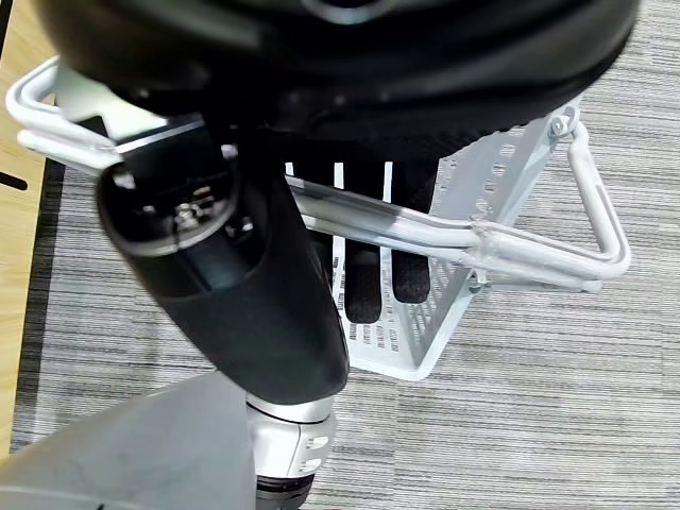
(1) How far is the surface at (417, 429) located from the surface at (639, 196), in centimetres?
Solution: 63.4
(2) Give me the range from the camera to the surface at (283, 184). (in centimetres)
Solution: 6.3
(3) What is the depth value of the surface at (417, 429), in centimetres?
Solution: 59.9
